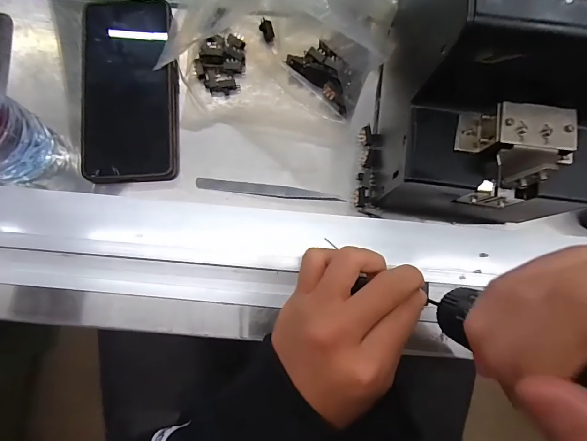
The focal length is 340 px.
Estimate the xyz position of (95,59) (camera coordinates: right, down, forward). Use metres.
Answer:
(-0.173, -0.139, 0.290)

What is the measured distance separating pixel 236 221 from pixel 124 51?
0.597ft

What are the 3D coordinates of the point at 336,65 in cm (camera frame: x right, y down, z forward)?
(3.8, -13.9, 31.4)

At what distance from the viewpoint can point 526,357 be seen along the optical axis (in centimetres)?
12.5

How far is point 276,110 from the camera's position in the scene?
313mm

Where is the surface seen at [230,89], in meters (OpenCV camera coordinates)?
(-0.059, -0.120, 0.314)

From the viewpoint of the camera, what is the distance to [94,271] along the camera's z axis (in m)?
0.255

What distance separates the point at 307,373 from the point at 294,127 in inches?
8.25

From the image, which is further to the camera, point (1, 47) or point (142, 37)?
point (1, 47)

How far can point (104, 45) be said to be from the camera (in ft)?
0.968

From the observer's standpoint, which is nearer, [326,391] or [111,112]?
[326,391]

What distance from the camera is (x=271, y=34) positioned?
0.321 m

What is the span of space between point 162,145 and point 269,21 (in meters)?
0.151

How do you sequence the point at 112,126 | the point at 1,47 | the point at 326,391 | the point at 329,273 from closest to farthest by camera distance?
the point at 326,391 → the point at 329,273 → the point at 112,126 → the point at 1,47

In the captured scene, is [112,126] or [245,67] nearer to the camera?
[112,126]

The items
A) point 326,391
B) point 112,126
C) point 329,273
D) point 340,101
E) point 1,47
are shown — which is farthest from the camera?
point 1,47

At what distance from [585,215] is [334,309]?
10.35 inches

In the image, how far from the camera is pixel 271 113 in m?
0.313

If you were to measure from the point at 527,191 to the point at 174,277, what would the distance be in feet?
0.835

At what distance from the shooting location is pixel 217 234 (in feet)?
0.911

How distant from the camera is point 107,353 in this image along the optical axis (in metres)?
0.388

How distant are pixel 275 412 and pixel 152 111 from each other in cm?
27.5

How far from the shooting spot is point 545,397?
4.45 inches
